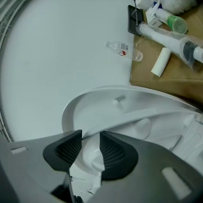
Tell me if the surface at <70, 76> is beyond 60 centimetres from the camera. no
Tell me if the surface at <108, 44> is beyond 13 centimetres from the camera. yes
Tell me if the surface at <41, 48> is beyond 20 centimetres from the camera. yes
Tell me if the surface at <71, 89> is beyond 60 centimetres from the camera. no
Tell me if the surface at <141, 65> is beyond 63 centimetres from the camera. no
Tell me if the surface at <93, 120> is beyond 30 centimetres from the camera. no
